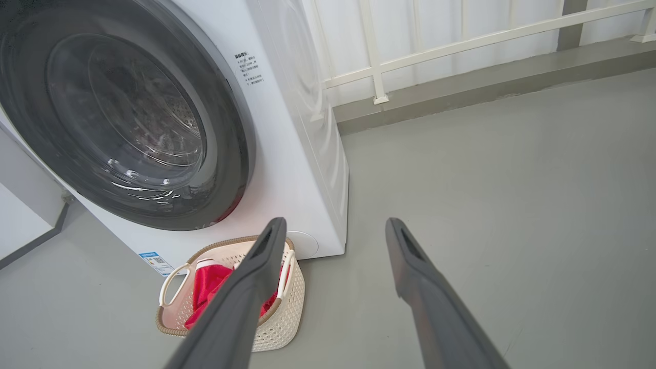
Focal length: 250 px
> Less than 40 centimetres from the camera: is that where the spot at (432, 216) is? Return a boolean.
false
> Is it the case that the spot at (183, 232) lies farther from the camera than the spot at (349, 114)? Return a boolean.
false
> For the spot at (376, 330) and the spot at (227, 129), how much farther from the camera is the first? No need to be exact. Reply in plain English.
Estimated 7 centimetres.
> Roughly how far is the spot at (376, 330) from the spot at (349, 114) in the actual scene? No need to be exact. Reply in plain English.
Looks like 96 centimetres.
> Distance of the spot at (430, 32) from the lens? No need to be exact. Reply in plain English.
Somewhere near 110 centimetres.
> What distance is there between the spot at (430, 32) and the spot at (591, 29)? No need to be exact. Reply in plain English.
Around 73 centimetres, point to point.
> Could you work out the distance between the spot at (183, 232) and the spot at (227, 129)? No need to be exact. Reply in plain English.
That's roughly 37 centimetres.
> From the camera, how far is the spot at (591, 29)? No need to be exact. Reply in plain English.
Depth: 105 centimetres.
